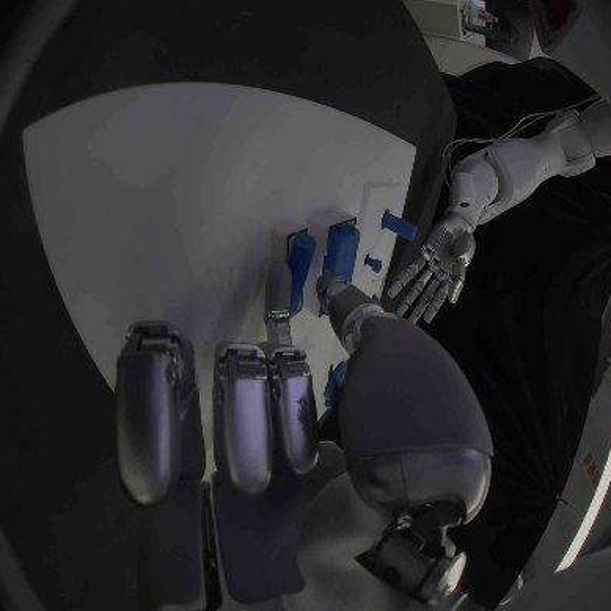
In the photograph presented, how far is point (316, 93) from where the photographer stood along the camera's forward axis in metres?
0.114

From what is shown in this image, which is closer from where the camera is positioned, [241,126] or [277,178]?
[241,126]

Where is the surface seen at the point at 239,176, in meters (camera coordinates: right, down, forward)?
(-0.035, -0.055, 0.103)

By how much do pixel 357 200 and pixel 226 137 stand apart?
143 mm

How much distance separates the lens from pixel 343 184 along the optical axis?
173 millimetres

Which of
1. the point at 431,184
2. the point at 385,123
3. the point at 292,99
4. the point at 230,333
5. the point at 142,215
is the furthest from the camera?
the point at 431,184

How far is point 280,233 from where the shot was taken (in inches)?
5.53

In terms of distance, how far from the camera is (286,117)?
107mm

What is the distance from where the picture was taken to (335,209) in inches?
6.93

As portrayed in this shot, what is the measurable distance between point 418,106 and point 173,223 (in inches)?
13.13

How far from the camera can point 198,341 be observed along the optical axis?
0.394ft

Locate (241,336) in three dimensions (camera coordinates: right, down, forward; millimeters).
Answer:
(-46, 18, 148)

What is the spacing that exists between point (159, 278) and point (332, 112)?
14.2cm

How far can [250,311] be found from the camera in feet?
0.481

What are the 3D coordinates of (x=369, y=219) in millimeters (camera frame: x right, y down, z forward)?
(71, -79, 223)

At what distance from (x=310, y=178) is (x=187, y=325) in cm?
11.2

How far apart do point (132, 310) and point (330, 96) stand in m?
0.161

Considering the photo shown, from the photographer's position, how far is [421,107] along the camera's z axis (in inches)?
9.43

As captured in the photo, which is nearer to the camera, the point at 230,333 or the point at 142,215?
the point at 142,215

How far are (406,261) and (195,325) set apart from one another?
502mm

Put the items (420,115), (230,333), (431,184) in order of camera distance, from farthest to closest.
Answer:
(431,184) → (420,115) → (230,333)

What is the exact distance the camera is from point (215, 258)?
0.111 m

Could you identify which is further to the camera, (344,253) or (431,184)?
(431,184)
